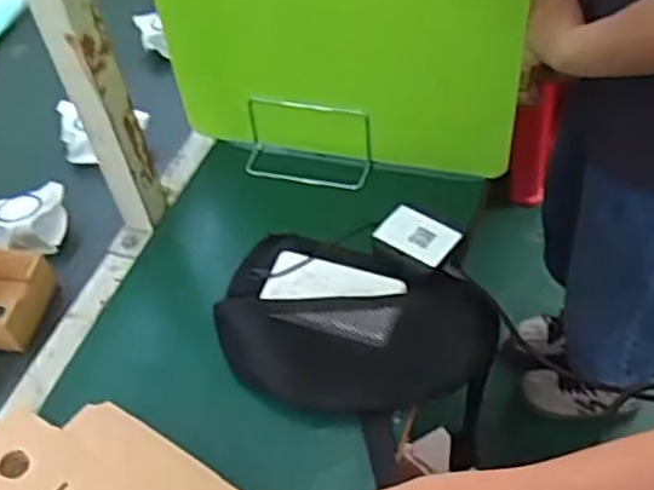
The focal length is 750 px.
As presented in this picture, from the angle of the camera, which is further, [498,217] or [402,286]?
[498,217]

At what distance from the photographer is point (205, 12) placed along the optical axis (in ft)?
2.719

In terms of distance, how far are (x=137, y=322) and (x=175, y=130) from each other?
463 millimetres

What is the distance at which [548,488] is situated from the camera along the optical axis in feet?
1.303

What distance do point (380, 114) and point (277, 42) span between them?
5.38 inches

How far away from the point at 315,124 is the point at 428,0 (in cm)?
23.0

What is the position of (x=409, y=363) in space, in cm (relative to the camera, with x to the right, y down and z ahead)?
(8.2, 11.8, 72.4)

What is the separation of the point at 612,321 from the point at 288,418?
586 millimetres

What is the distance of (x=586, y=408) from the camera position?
4.689 ft

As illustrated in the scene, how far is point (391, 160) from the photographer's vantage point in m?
0.914

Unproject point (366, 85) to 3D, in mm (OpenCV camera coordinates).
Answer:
(44, -169, 834)

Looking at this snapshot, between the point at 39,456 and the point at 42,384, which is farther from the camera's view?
the point at 42,384

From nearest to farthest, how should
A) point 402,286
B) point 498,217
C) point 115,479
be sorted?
point 115,479 < point 402,286 < point 498,217

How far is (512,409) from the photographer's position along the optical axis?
147.5 cm

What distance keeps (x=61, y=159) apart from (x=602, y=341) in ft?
2.720

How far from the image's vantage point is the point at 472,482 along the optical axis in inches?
15.86

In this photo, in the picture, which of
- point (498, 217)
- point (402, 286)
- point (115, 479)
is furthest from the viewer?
point (498, 217)

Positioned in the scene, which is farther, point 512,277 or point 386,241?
point 512,277

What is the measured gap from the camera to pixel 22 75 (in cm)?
110.0

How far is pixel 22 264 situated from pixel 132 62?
0.416 m

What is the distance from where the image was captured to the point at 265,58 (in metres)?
0.853

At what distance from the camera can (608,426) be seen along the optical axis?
4.703ft

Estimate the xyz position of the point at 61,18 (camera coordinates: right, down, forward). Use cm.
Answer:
(-23.4, -19.7, 70.2)
